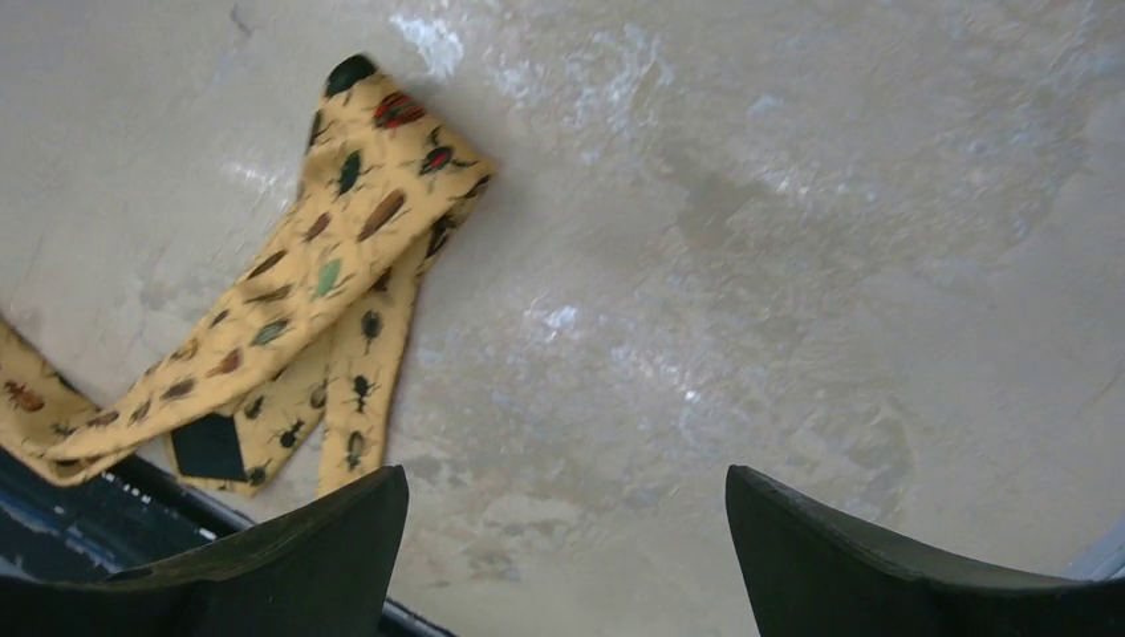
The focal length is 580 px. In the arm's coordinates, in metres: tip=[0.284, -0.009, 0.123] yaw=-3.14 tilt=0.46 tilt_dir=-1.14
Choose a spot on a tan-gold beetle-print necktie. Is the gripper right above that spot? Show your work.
Tan-gold beetle-print necktie: at (287, 358)
Where the gripper would land: (617, 325)
Offset right in the picture ≈ -0.135 m
Offset up in the picture ≈ -0.009 m
Picture right, in the arm's axes = (cos(yaw), sin(yaw)) = (cos(-3.14), sin(-3.14)) = (-1.000, -0.002)
Picture up, in the arm's axes = (-sin(yaw), cos(yaw)) = (0.002, -1.000)
Move = offset right × picture right + offset up × picture up = -0.135 × (-1.000, -0.002) + (-0.009) × (0.002, -1.000) = (0.135, 0.009) m
New position = tip + move = (0.284, -0.009) + (0.135, 0.009) = (0.419, 0.000) m
Length of the move = √(0.135² + 0.009²) = 0.135 m
Lined up (within 0.02 m)? 0.135 ≥ 0.02, so no
